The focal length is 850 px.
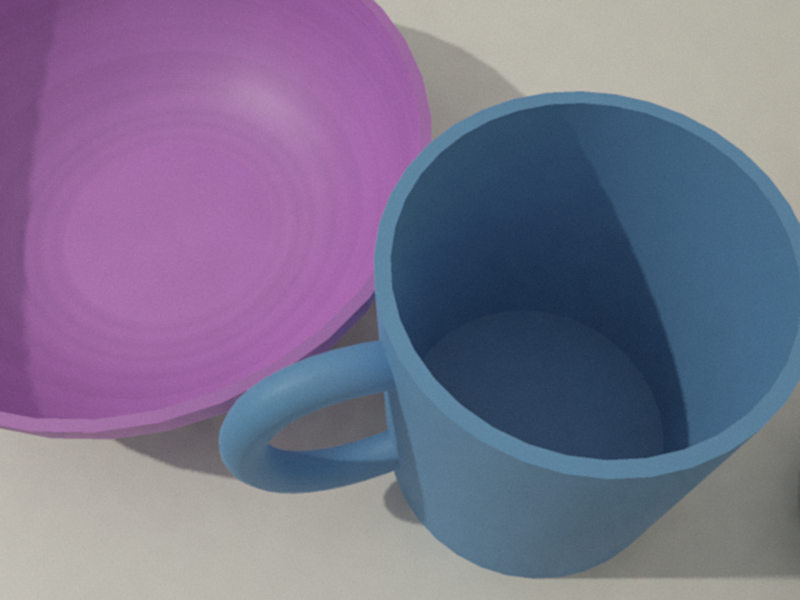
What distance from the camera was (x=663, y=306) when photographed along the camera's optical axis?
8.27 inches

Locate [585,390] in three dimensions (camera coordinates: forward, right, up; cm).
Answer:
(23.7, 5.1, -2.5)

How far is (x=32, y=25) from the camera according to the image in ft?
0.873

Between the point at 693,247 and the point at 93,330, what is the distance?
0.165 meters

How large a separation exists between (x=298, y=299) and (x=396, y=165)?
0.047m

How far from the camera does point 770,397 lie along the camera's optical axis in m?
0.139

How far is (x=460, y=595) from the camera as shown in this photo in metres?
0.217

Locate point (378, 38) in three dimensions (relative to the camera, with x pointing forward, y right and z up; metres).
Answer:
(0.245, -0.006, 0.075)

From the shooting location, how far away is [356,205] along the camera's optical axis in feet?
0.831

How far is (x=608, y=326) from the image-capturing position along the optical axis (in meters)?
0.239

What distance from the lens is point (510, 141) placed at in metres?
0.175

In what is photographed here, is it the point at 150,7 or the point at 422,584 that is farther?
the point at 150,7

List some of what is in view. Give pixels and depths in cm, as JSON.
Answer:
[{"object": "mug", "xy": [554, 333], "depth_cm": 24.5}]

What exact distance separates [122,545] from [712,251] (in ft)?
0.536

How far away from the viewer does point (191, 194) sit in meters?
0.269

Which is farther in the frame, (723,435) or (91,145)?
(91,145)

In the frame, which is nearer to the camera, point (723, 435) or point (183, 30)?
point (723, 435)

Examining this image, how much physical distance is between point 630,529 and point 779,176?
15.0 centimetres
